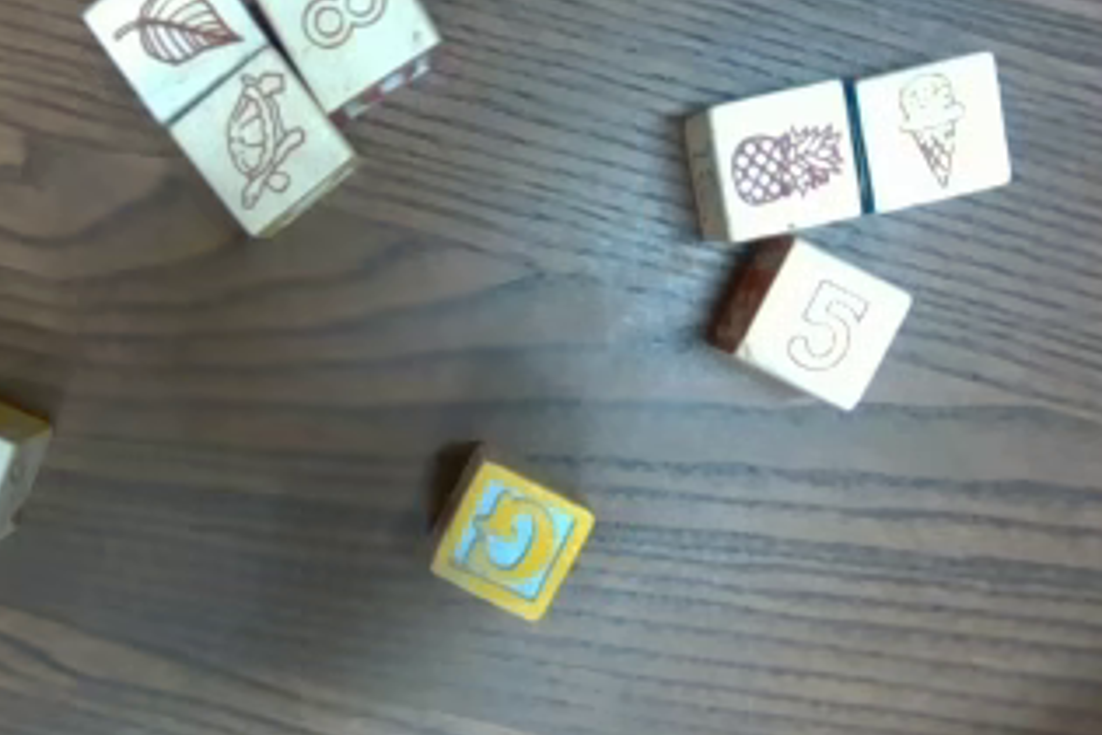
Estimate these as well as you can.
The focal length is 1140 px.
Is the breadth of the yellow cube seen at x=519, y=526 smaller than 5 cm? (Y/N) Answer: Y
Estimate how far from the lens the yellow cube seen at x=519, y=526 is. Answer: 26.5 cm
